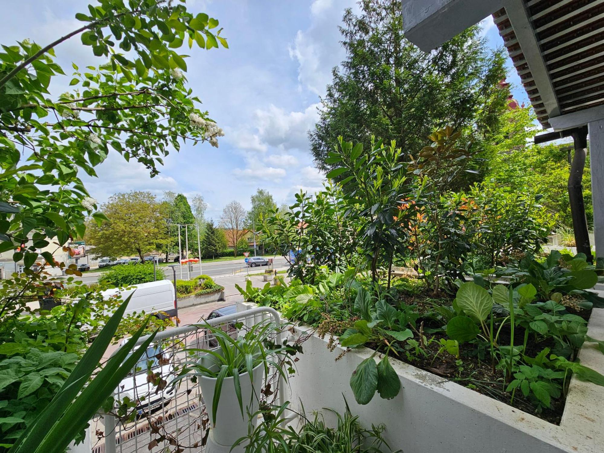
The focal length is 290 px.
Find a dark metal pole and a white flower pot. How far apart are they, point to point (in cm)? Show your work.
Dark metal pole: at (578, 192), depth: about 345.4 cm
White flower pot: at (231, 405), depth: about 138.4 cm
Gap across the image: about 382.0 cm
Depth gap = 345.4 - 138.4 = 207.0 cm
Straight-line distance = sqrt(gap across the image^2 + depth gap^2) = sqrt(382.0^2 + 207.0^2) = 434.5 cm
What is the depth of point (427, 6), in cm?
177.1
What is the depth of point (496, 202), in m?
2.922
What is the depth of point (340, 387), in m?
1.719
